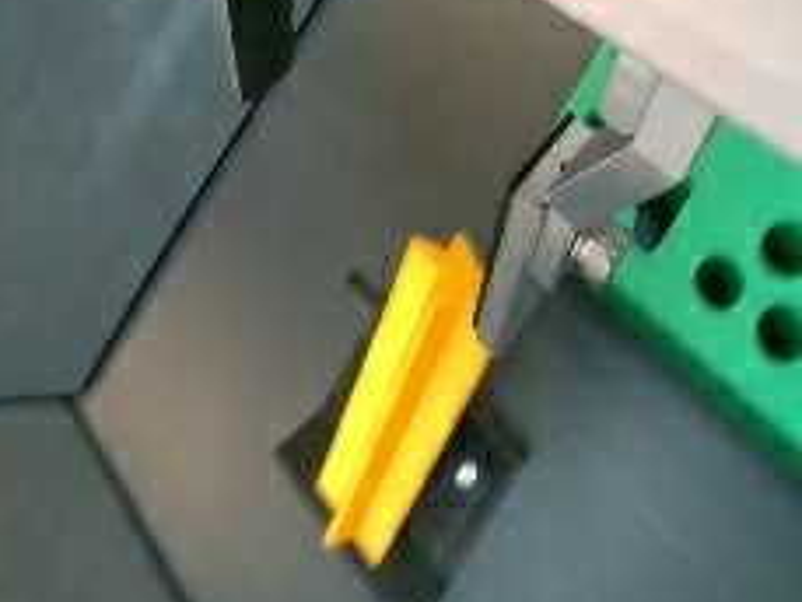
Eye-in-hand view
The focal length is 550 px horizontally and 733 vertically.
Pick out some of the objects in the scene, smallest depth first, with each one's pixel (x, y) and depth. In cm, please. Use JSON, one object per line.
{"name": "yellow plastic bar", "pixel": [425, 358], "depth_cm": 25.5}
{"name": "green block with holes", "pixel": [712, 267], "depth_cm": 28.7}

